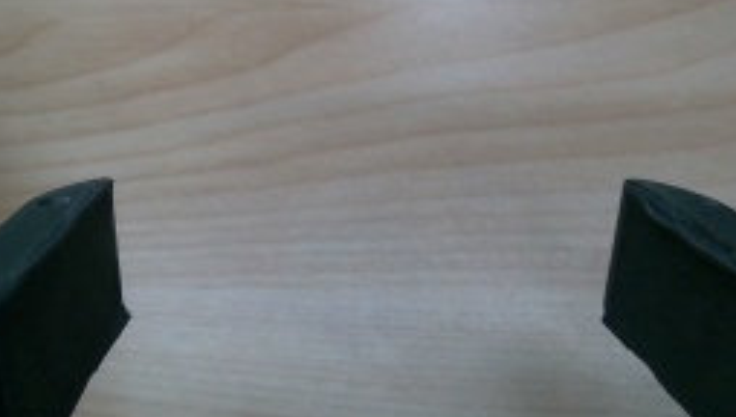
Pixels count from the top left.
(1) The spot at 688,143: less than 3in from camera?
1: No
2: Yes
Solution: 1
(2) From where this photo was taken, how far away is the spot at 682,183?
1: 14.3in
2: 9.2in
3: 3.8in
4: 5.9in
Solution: 4
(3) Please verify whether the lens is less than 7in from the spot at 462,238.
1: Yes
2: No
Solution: 1
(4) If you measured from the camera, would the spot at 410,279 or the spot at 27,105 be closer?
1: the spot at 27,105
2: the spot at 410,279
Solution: 2
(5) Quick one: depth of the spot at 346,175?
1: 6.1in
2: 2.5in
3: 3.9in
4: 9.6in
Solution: 1
